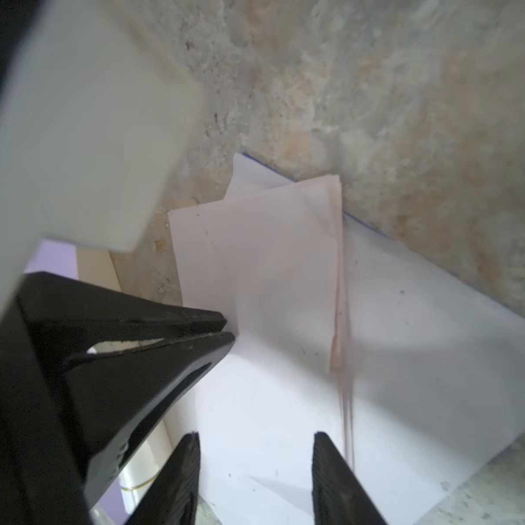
- planar fingertip move to the larger white sheet seen at (458, 340): 0.065m right, 0.033m up
- depth at the larger white sheet seen at (458, 340): 0.089m
